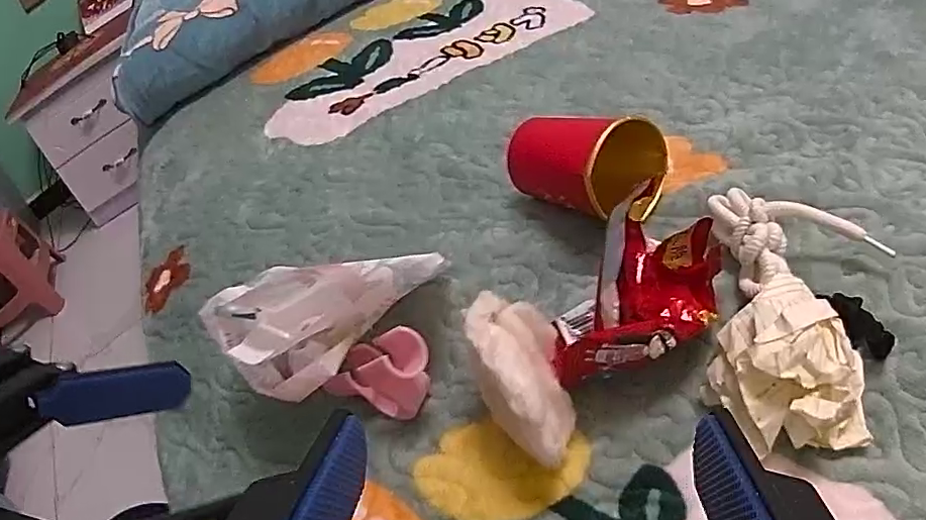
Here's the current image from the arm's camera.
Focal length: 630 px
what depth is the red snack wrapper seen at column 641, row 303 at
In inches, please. 10.5 in from the camera.
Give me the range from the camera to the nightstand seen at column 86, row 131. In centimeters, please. The nightstand seen at column 86, row 131 sits about 135.3 cm away.
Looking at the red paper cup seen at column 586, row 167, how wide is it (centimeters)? Probably around 5.4 cm.
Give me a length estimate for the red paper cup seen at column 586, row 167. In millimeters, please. About 101 mm.
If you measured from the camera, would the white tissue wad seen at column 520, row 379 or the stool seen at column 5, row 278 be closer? The white tissue wad is closer to the camera.
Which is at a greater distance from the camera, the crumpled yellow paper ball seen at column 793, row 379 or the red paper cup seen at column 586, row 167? It's the red paper cup.
